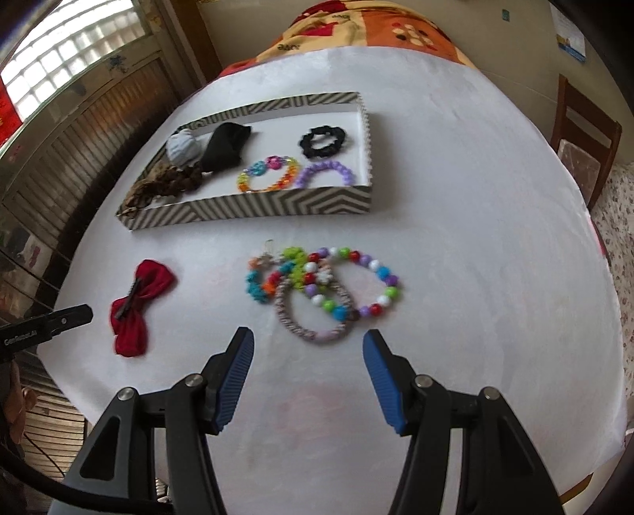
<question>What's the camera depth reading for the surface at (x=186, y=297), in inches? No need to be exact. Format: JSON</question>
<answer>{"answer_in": 8}</answer>
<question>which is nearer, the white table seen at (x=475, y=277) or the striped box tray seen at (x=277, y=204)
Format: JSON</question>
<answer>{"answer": "white table"}</answer>
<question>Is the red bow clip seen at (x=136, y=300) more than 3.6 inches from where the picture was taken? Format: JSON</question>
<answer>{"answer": true}</answer>
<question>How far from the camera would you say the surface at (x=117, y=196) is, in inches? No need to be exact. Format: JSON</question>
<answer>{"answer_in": 14}</answer>
